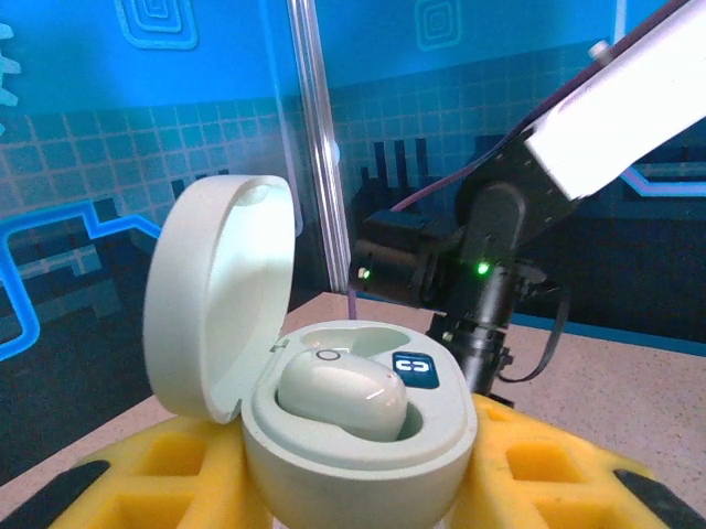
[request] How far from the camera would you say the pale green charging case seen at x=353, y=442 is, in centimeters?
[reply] 5.8
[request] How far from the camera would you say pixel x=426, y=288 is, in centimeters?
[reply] 32.5
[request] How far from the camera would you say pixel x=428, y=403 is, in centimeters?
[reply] 6.8
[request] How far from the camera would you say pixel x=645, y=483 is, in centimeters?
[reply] 5.7
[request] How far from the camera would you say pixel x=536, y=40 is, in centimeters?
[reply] 58.8
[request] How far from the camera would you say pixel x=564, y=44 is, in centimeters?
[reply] 57.1
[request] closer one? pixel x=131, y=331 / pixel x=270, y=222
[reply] pixel x=270, y=222
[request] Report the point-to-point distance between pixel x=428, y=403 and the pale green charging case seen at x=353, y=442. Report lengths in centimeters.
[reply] 1.6
